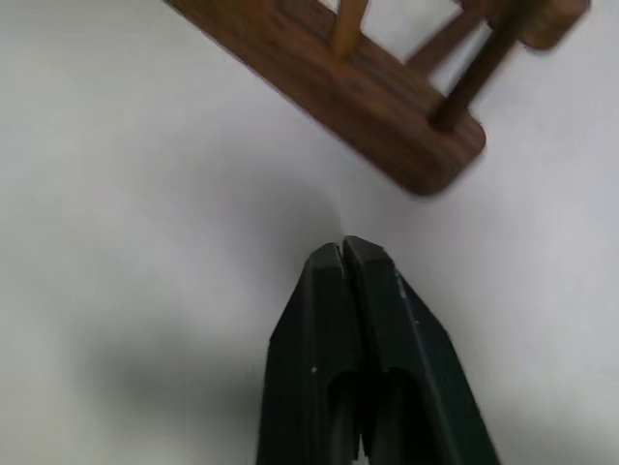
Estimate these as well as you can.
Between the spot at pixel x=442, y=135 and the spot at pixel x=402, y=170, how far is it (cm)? 1.5 cm
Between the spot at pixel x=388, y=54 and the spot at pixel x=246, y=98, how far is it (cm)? 4.6 cm
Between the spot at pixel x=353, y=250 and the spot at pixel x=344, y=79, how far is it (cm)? 5.3 cm
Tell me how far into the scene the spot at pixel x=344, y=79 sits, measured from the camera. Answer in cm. 10.8 cm
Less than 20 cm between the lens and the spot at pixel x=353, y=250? yes
